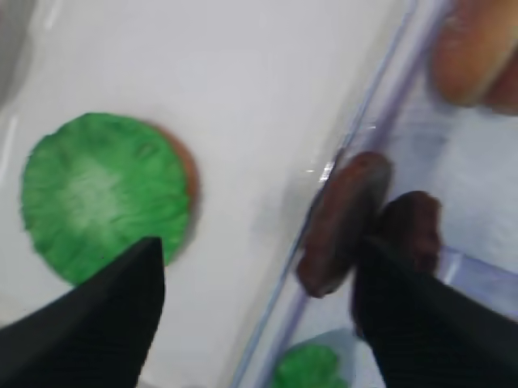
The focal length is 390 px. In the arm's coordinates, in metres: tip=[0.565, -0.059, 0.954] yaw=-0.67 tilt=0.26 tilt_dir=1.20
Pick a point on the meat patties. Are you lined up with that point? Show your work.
Meat patties: pixel (344, 222)
Spot straight below the gripper: (276, 187)
Offset right in the picture ≈ 0.038 m
Offset up in the picture ≈ -0.007 m
Picture right, in the arm's axes = (cos(yaw), sin(yaw)) = (cos(-0.67), sin(-0.67)) = (0.784, -0.621)
Picture up, in the arm's axes = (-sin(yaw), cos(yaw)) = (0.621, 0.784)
Move = offset right × picture right + offset up × picture up = 0.038 × (0.784, -0.621) + (-0.007) × (0.621, 0.784) = (0.025, -0.029) m
Goal = tip + move = (0.565, -0.059) + (0.025, -0.029) = (0.590, -0.088) m
Distance to move = √(0.025² + (-0.029)²) = 0.038 m
Lined up (within 0.02 m)? 0.038 ≥ 0.02, so no
